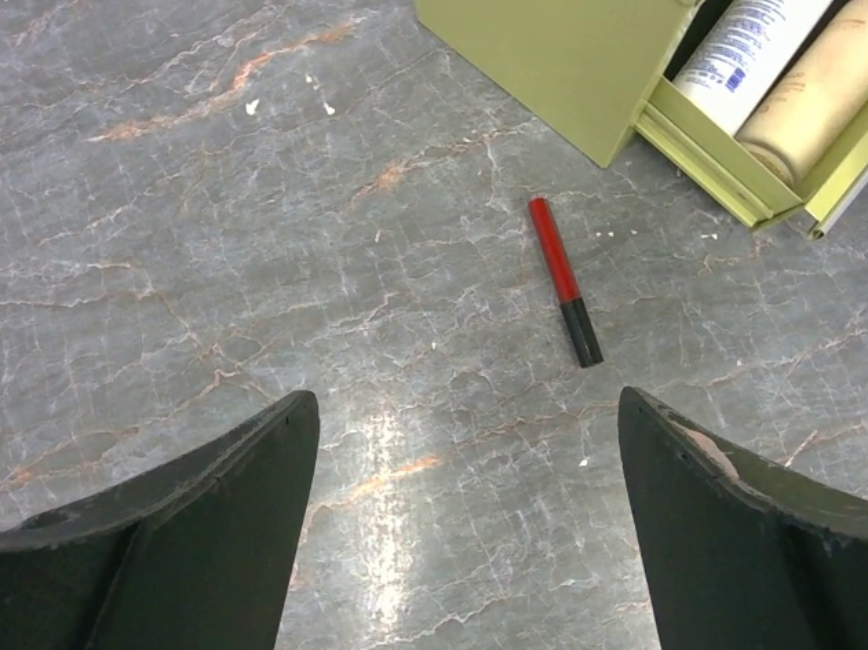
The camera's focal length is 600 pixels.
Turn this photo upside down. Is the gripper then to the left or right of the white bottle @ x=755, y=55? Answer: Right
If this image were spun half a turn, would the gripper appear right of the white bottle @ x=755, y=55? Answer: Yes
